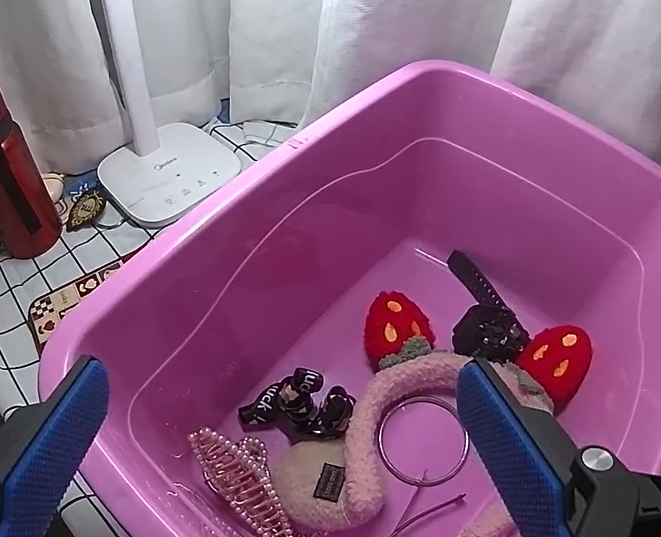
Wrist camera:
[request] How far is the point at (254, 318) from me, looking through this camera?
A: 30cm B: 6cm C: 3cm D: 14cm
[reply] A
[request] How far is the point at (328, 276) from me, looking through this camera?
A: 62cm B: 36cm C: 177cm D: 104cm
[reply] B
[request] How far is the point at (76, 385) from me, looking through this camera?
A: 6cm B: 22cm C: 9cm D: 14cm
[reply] C
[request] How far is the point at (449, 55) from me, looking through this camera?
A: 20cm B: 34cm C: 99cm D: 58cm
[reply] B
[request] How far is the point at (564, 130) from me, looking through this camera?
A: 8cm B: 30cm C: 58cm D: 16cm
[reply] B
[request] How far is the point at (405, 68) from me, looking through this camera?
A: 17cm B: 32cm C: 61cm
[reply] B
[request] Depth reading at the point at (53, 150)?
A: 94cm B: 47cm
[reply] B
